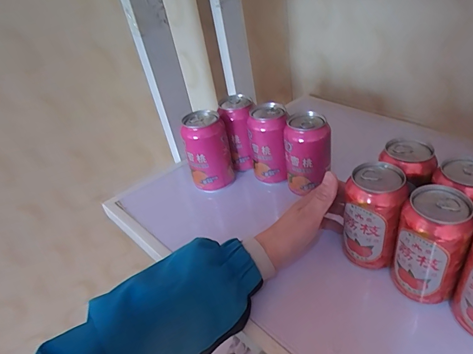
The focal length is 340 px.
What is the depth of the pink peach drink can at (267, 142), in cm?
51.0
